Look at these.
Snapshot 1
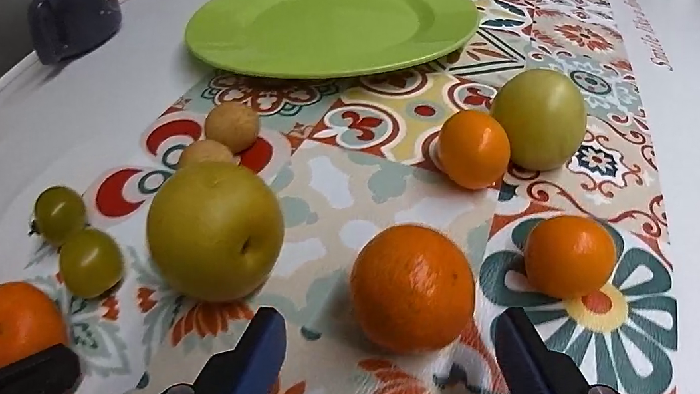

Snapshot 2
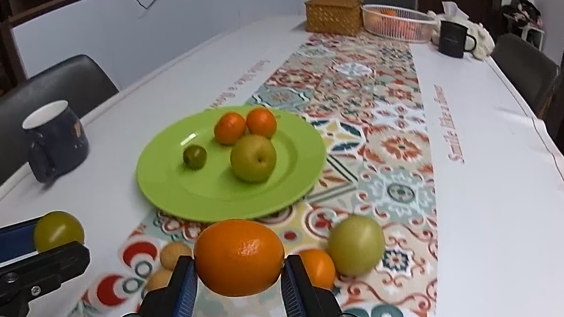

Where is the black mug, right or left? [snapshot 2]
Left

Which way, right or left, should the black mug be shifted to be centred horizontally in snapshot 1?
Right

